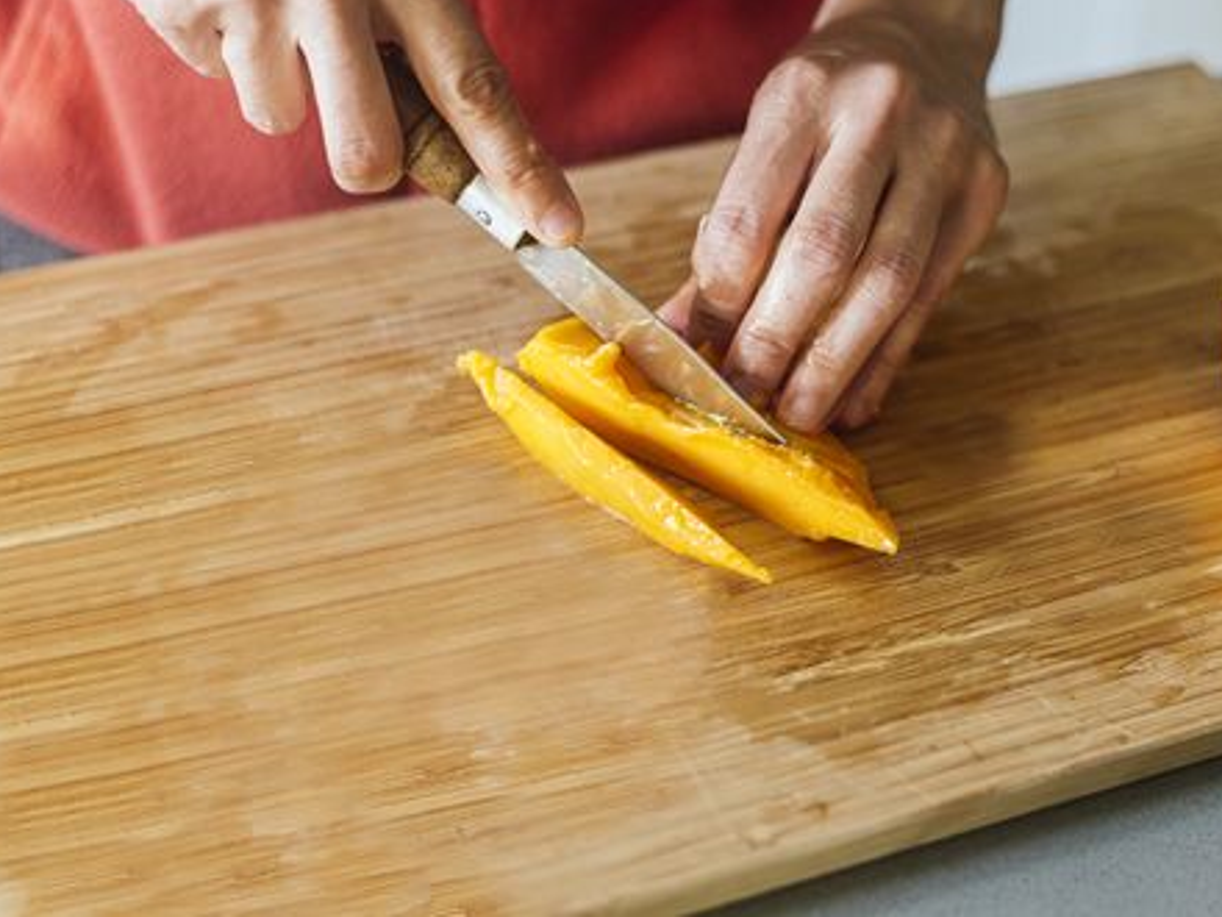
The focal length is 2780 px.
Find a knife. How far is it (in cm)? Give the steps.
Pixel: (562, 265)
Edges: (381, 62), (784, 443)
Apparent size = √((784 - 381)² + (443 - 62)²) = 555 px
Physical size ≈ 16.5 cm
Distance = focal length · physical size / apparent size = 2780 · 16.5 / 555 = 82.6 cm
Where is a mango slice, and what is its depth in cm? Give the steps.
Pixel: (709, 445)
Edges: (520, 351), (895, 537)
Apparent size = √((895 - 520)² + (537 - 351)²) = 419 px
Physical size ≈ 12.4 cm
Distance = focal length · physical size / apparent size = 2780 · 12.4 / 419 = 82.3 cm
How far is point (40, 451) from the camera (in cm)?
84.5
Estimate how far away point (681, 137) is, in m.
0.99
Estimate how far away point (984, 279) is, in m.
0.93
